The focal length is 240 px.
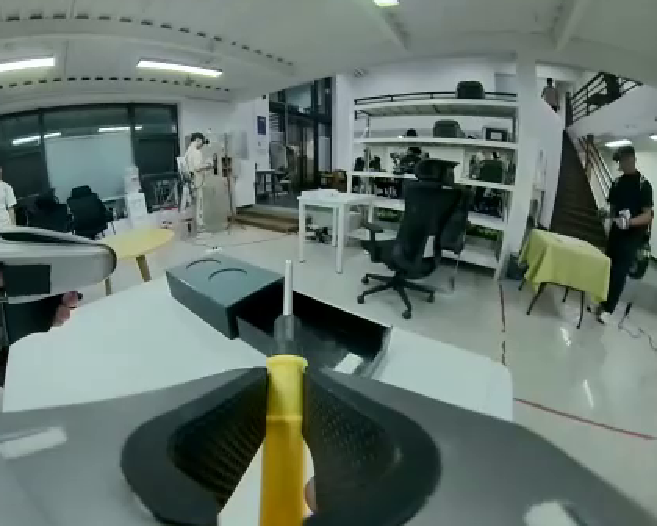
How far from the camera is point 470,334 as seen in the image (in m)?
1.661

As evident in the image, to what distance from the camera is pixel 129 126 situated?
3286 mm

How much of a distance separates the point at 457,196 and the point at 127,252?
208.6 cm

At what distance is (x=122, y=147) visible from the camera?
332.1cm

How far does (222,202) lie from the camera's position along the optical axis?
4129 mm

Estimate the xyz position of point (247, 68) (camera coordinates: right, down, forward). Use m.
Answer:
(-1.280, -3.428, 3.271)

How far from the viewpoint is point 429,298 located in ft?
6.724

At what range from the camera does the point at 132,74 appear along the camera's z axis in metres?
2.483

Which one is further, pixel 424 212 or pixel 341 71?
pixel 341 71

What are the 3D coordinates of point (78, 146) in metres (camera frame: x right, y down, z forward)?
(-4.497, -2.203, 2.632)

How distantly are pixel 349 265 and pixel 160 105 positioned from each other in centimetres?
506.9

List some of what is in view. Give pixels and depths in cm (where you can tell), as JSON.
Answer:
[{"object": "black open box", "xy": [315, 313], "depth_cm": 44.0}, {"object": "yellow-handled screwdriver", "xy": [282, 457]}]

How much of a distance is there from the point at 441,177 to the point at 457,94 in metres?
1.614

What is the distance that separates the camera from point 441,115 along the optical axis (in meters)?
2.675

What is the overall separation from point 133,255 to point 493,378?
1.414 meters

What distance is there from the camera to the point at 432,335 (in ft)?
5.401

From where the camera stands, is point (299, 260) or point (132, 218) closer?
point (299, 260)

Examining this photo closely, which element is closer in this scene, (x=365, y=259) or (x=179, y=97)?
(x=365, y=259)
